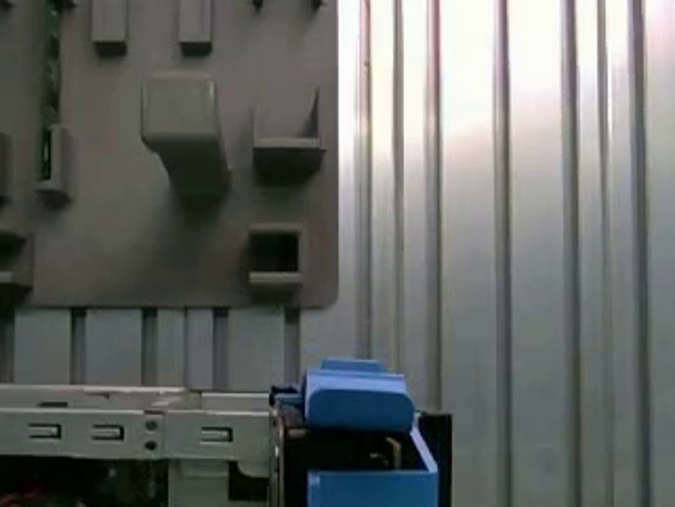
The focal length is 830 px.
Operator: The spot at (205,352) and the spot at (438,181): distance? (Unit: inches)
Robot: approx. 6.4 inches
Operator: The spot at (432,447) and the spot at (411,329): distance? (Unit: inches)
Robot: approx. 7.2 inches
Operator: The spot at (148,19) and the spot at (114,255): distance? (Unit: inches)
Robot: approx. 5.2 inches
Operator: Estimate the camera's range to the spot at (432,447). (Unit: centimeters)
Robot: approx. 28.8 centimeters
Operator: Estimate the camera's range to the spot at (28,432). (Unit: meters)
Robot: approx. 0.279 meters
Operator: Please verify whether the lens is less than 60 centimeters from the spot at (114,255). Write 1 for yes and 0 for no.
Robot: 1
